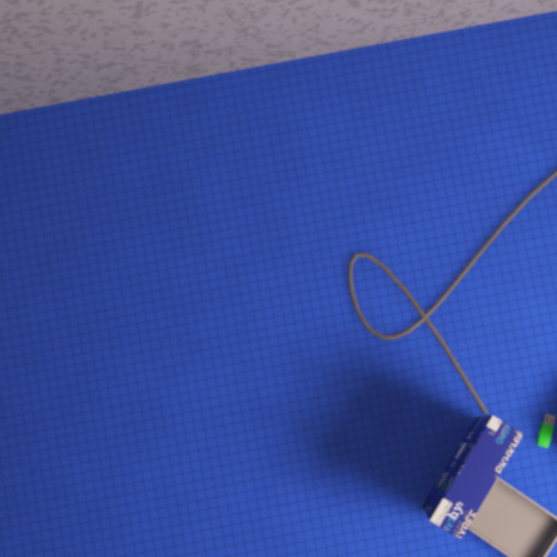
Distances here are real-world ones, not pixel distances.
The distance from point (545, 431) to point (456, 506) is 212 millimetres.
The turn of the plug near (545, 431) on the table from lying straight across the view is 73°.
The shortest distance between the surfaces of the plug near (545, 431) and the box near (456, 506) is 41 millimetres.
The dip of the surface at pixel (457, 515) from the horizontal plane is 0°.
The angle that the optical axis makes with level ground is 79°.
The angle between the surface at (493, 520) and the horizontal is 0°.
